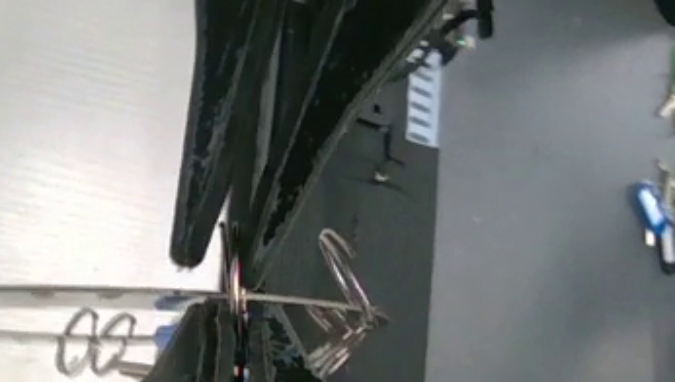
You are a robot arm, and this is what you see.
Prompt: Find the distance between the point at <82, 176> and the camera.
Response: about 41 cm

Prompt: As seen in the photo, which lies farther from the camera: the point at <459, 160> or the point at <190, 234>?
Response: the point at <459, 160>

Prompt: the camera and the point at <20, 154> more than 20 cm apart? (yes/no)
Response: yes

